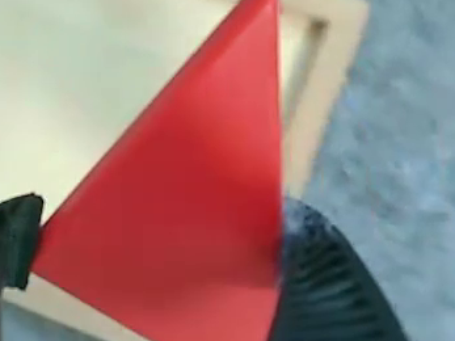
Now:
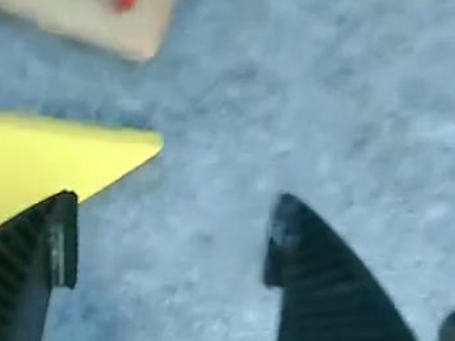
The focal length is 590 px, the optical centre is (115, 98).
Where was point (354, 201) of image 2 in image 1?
out of view
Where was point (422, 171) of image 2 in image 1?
out of view
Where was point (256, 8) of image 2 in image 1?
hidden
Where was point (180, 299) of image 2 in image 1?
out of view
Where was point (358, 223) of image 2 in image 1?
out of view
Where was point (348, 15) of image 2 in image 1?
out of view
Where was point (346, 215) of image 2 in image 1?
out of view
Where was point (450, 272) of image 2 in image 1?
out of view
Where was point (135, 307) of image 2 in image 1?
out of view
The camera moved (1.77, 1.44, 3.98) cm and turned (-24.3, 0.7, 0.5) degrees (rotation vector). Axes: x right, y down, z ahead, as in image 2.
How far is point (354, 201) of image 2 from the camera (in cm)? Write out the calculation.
In image 1: out of view, so can't triangulate
Depth by eye: about 18.0 cm
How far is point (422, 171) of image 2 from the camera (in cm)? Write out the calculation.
In image 1: out of view, so can't triangulate
Depth by eye: about 17.6 cm
